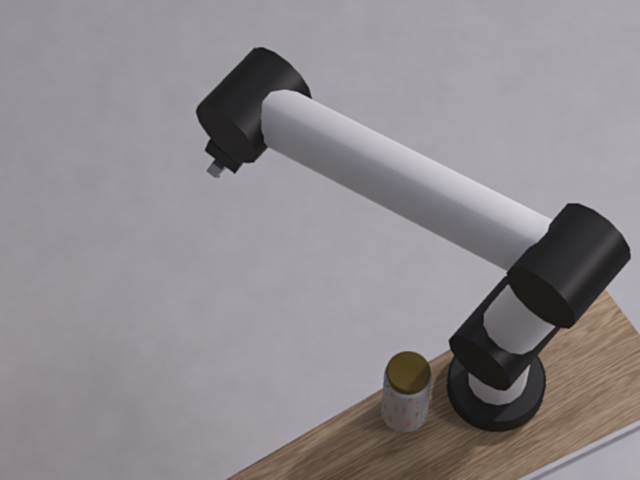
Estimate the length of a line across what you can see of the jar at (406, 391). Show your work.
Real size ≈ 6.4 cm
Opposite edges: (383, 388), (429, 394)
Apparent size = sqrt((429 - 383)^2 + (394 - 388)^2) = 46 px
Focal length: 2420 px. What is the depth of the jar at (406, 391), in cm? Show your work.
Distance = focal length * real size / apparent size = 2420 * 6.4 / 46 = 336.7 cm
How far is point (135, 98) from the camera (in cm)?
459.5
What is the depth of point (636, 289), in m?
4.42
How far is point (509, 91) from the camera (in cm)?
460.7
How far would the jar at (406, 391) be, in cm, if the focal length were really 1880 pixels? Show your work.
Distance = focal length * real size / apparent size = 1880 * 6.4 / 46 = 261.6 cm
